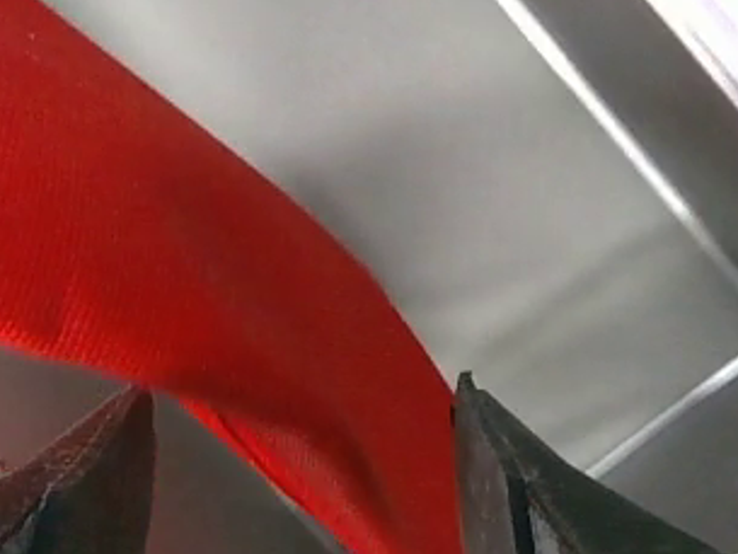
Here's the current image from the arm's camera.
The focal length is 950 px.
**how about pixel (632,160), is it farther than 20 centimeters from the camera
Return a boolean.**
True

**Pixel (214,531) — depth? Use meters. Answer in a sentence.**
Pixel (214,531) appears at a camera distance of 0.240 meters.

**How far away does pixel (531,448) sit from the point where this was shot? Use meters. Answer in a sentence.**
Pixel (531,448) has a depth from the camera of 0.117 meters.

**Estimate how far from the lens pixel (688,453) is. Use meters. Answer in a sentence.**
Pixel (688,453) sits 0.252 meters from the camera.

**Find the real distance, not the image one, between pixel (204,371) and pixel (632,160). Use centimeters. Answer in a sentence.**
The estimated distance from pixel (632,160) to pixel (204,371) is 17.7 centimeters.

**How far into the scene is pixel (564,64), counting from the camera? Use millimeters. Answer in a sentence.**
Measured from the camera, pixel (564,64) is 271 millimeters away.

